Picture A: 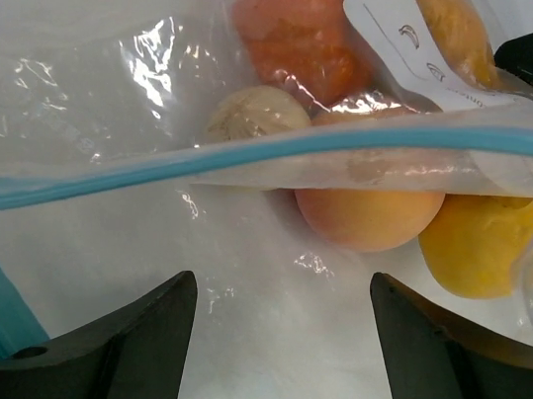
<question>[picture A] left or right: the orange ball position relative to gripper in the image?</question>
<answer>right</answer>
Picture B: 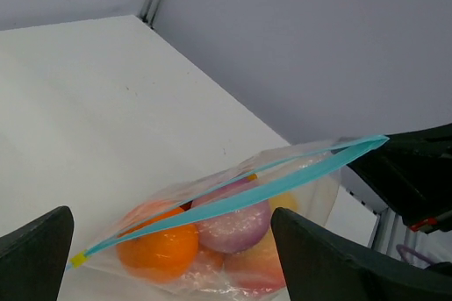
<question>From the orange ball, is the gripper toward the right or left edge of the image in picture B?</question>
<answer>right</answer>
